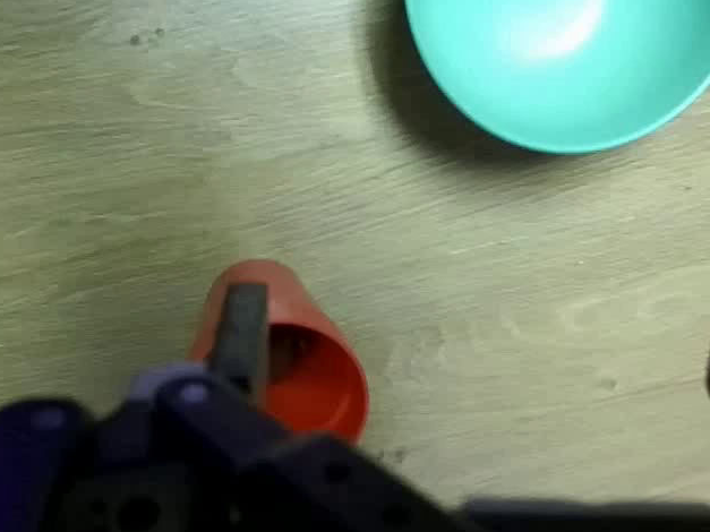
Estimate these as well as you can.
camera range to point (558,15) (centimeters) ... 39.4
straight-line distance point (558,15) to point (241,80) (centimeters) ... 15.3
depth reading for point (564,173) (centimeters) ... 43.1
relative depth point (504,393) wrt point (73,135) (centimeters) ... 8.4
